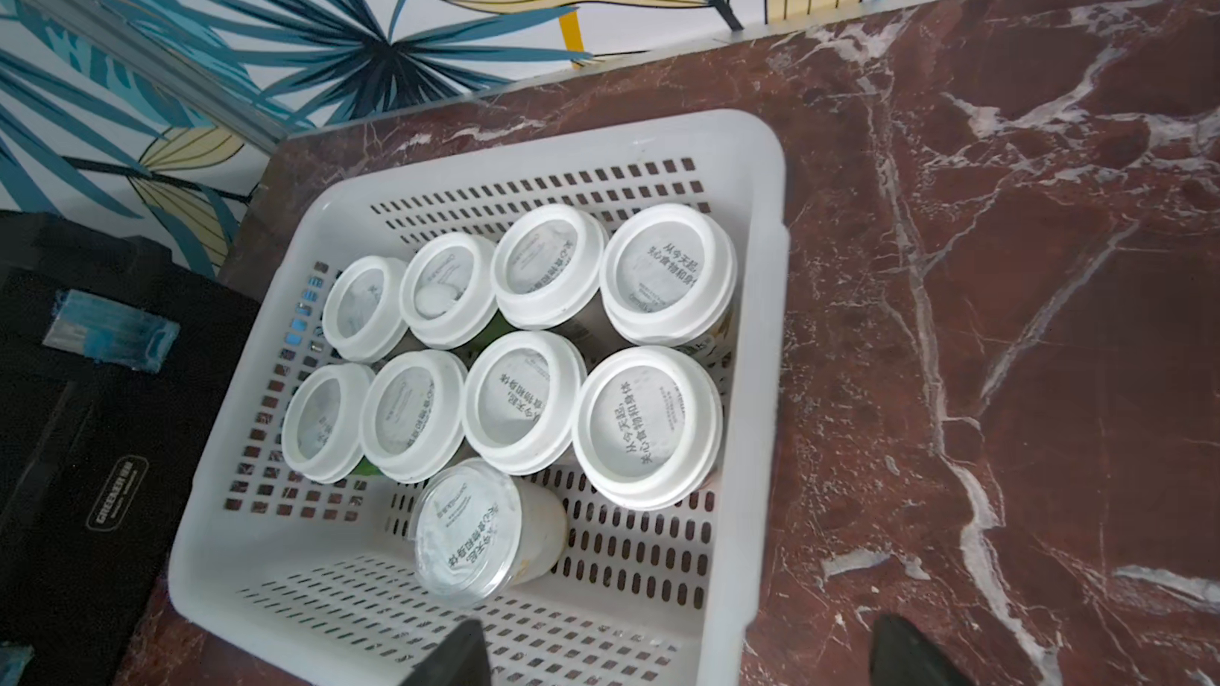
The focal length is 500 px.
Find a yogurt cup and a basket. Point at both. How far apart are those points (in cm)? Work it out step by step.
Yogurt cup: pixel (492, 526), depth ≈ 26.8 cm
Basket: pixel (616, 640), depth ≈ 24.9 cm
Gap across the image ≈ 8.3 cm
Depth gap = 26.8 − 24.9 = 1.9 cm
Total distance = √(gap across the image² + depth gap²) = √(8.3² + 1.9²) = 8.5 cm
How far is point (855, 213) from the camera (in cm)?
31.4
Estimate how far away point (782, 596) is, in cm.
26.2
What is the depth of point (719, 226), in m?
0.281
